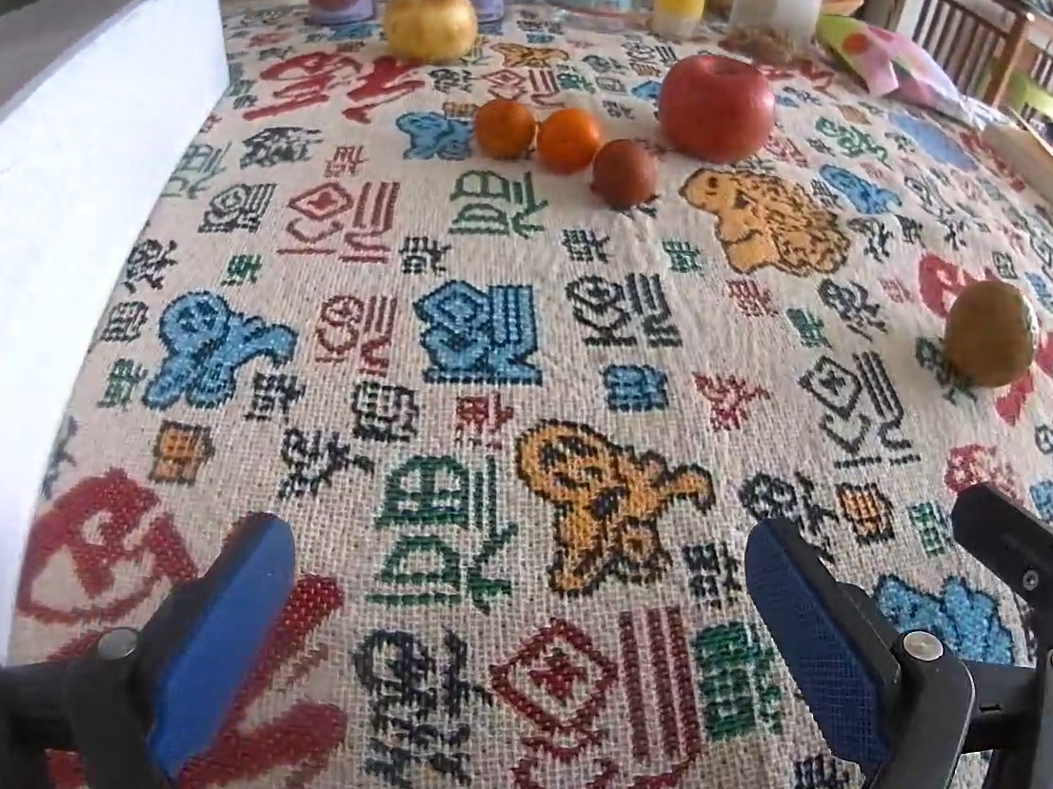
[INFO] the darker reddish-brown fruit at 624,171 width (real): 0.030 m
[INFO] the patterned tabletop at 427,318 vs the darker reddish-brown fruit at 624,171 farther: The darker reddish-brown fruit
